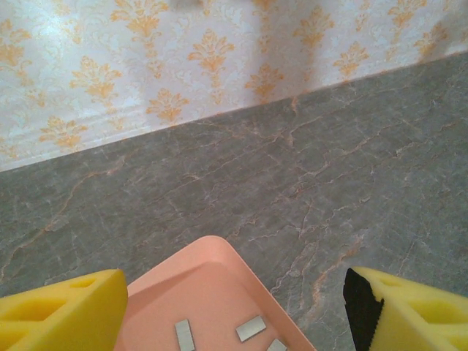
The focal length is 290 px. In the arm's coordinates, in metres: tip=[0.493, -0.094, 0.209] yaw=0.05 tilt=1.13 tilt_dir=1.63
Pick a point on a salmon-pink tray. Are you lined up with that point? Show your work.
Salmon-pink tray: at (220, 256)
Where the gripper would land, going straight down: below the image
Gap right in the image ≈ -0.020 m
Gap up in the image ≈ 0.085 m
Image right, in the arm's axes = (cos(yaw), sin(yaw)) = (cos(0.05), sin(0.05)) = (0.999, 0.050)
Image up, in the arm's axes = (-sin(yaw), cos(yaw)) = (-0.050, 0.999)
Move = gap right × image right + gap up × image up = -0.020 × (0.999, 0.050) + 0.085 × (-0.050, 0.999) = (-0.024, 0.084) m
New position = tip + move = (0.493, -0.094) + (-0.024, 0.084) = (0.469, -0.010) m
Distance to move = √((-0.024)² + 0.084²) = 0.087 m
Lined up (within 0.02 m)? 0.087 ≥ 0.02, so no
